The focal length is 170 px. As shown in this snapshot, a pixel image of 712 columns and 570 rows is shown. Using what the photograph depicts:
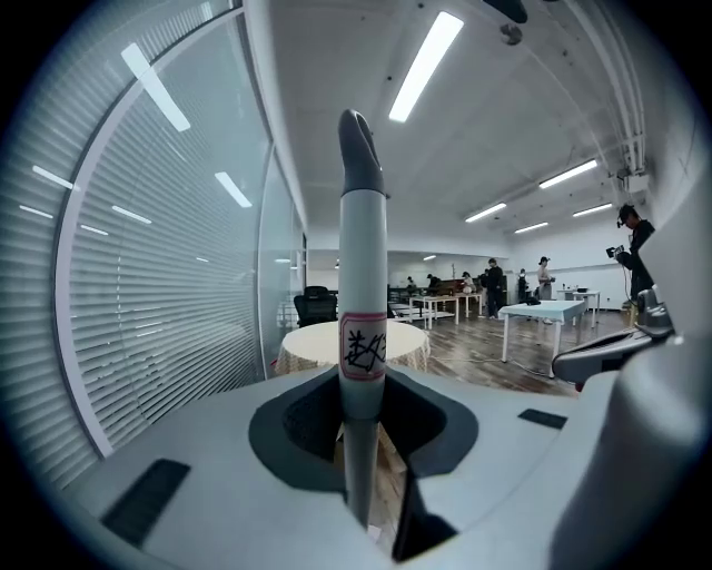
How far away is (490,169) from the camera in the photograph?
275.8 centimetres

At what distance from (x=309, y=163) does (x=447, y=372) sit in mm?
4242

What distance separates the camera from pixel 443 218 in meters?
4.852

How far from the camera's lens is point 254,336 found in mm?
1027

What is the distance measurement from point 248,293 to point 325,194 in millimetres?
3891

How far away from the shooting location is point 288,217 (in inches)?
81.29

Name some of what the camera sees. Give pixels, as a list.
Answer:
- thin grey-white broom handle (361, 278)

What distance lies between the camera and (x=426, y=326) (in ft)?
13.425

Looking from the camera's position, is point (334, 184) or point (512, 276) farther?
point (512, 276)

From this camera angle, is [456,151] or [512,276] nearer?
[456,151]

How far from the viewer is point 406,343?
0.929 meters

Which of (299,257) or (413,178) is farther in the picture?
(413,178)

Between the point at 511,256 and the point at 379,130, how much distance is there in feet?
22.312

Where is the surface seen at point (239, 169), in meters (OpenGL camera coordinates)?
(-0.682, 0.657, -0.742)

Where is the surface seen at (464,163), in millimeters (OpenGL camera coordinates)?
(2272, 2565, -2769)

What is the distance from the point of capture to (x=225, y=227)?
698 millimetres

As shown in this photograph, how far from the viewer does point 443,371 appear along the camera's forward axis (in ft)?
6.054

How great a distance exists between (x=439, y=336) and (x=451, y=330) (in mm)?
617
